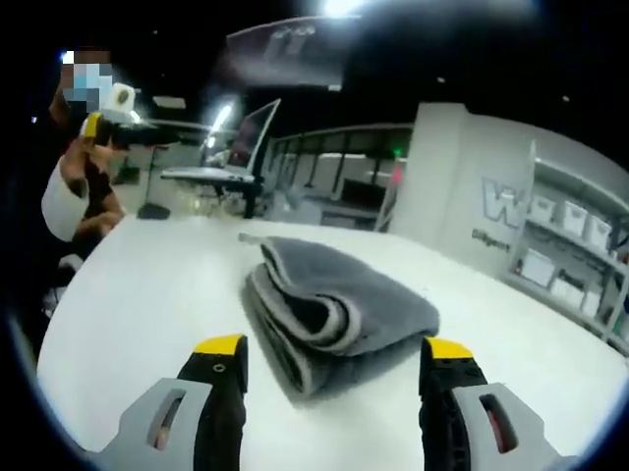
Could you estimate how far pixel x=235, y=78 is from the camera?
(a) 36.1 centimetres (b) 17.5 centimetres (c) 25.2 centimetres (d) 51.9 centimetres
(d) 51.9 centimetres
Measure how far pixel x=237, y=146 and pixel x=446, y=103 are from each other.
(a) 289.4 centimetres (b) 149.6 centimetres
(a) 289.4 centimetres
Is the gap between the camera and pixel x=237, y=146 smaller than 160 centimetres?
(a) No (b) Yes
(b) Yes
